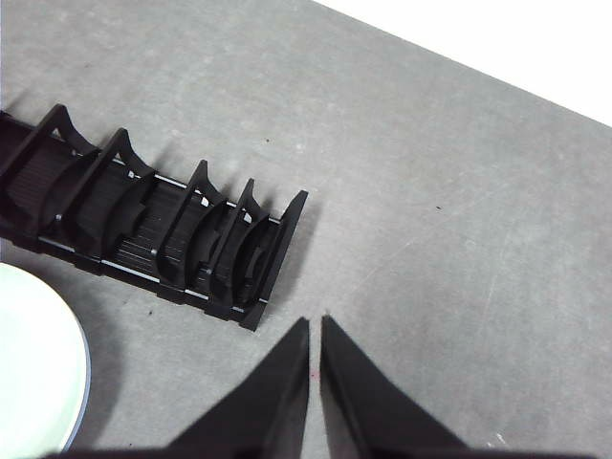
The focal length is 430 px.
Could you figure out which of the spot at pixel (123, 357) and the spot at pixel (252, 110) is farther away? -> the spot at pixel (252, 110)
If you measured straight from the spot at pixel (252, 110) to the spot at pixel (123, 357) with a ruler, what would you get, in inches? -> 13 inches
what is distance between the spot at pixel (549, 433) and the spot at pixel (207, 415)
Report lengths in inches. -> 19 inches
